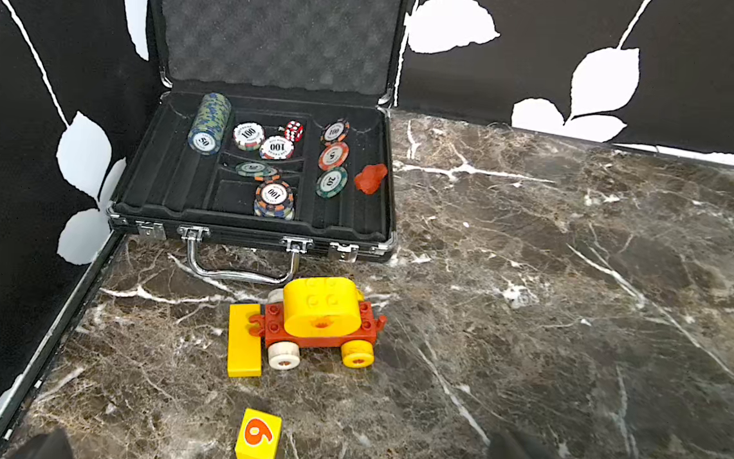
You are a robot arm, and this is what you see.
camera-to-spot at pixel (157,158) distance (millimetres): 457
the spot at pixel (733,328) camera distance (millimetres): 486
deeper object, the spot at pixel (408,413) vs the spot at pixel (588,32): spot at pixel (588,32)
depth of the spot at pixel (25,118) (millimetres): 309
range the spot at pixel (25,118) to the spot at pixel (733,328) (millimetres): 661
distance between the spot at pixel (635,452) and the spot at pixel (408,413) (millimetres): 174
depth at the spot at pixel (562,196) (millimetres): 559
sensor-to-spot at pixel (635,452) distance (millimetres): 397
